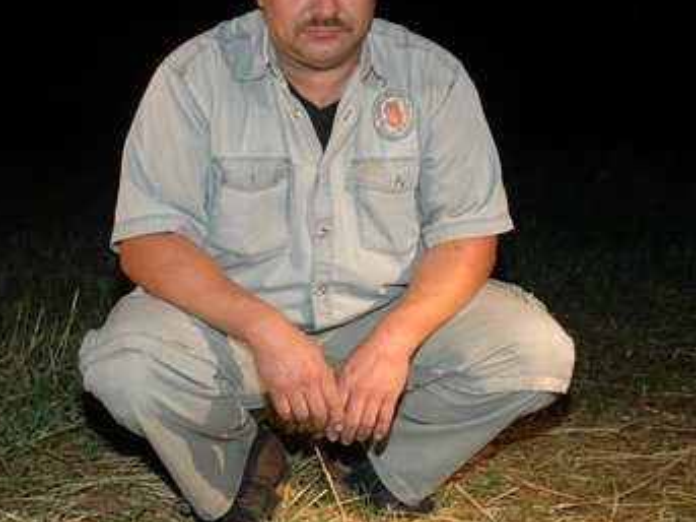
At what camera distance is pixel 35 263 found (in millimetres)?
6262

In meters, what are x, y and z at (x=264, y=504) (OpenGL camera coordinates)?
(-0.25, -0.72, -3.18)

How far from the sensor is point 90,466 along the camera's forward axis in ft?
11.8

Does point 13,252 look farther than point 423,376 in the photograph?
Yes

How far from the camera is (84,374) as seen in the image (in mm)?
3008

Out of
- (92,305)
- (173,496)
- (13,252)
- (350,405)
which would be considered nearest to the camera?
(350,405)

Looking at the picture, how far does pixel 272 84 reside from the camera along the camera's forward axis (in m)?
3.30

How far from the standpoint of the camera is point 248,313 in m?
2.87

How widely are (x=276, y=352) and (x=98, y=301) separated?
109 inches

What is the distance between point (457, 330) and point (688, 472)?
3.47 ft

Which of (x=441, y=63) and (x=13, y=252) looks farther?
(x=13, y=252)

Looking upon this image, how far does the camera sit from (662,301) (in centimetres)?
581

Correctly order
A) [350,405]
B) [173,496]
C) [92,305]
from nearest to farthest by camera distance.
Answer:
[350,405] → [173,496] → [92,305]

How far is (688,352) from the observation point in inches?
195

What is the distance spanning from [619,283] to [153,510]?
3.60m

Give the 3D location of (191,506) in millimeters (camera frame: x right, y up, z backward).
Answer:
(-461, -722, -3150)

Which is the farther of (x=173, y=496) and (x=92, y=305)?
(x=92, y=305)

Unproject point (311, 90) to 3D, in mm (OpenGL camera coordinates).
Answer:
(-116, 539, -3350)

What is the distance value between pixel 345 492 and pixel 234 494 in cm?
46

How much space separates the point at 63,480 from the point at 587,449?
1.81 meters

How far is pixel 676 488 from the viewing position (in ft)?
11.6

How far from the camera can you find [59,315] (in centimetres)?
511

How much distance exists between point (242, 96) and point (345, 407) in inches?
40.8
